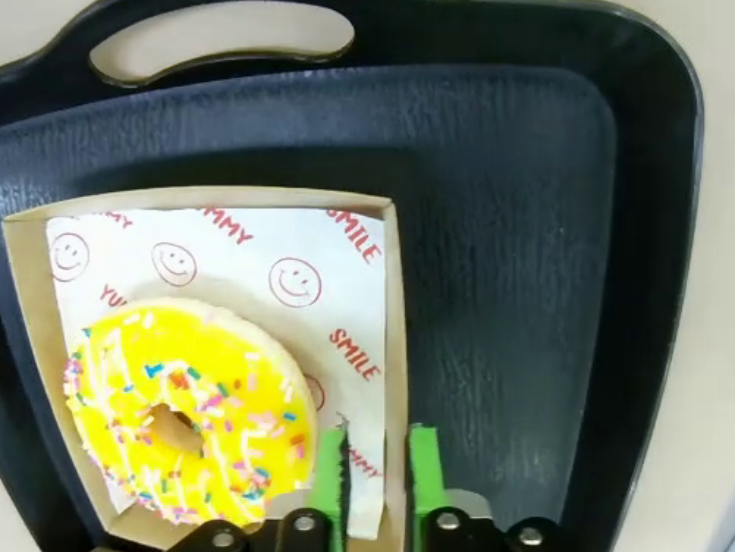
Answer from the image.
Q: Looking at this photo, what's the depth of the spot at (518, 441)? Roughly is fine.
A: 0.20 metres
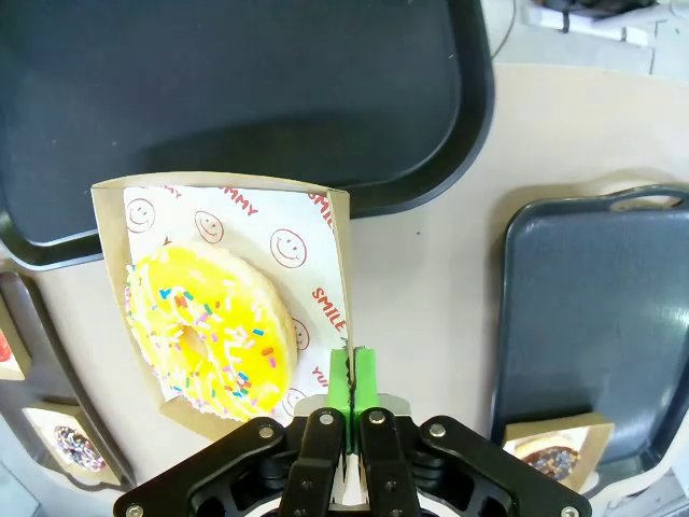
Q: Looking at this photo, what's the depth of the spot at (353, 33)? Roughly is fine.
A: 0.24 metres
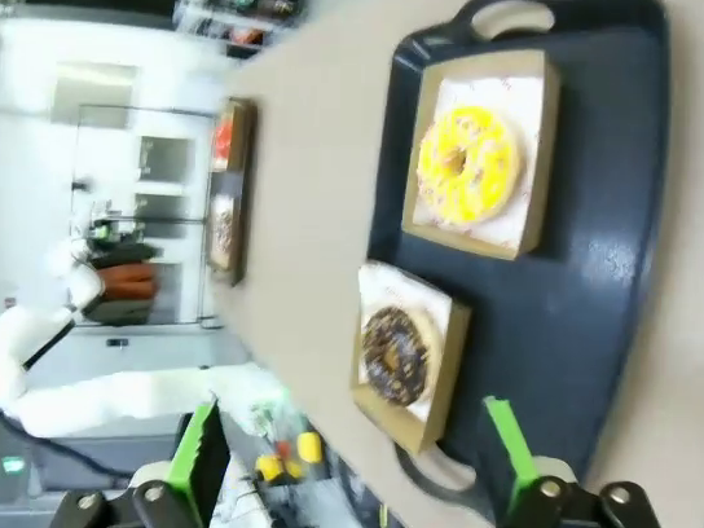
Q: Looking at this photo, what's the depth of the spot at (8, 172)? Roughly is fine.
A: 3.35 metres
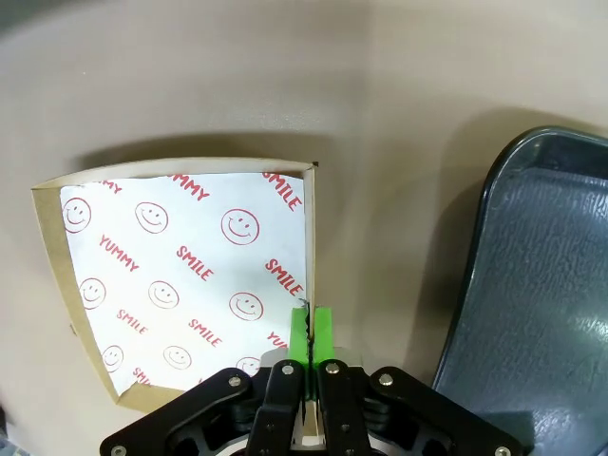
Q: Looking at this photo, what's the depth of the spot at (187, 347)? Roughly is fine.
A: 0.18 metres
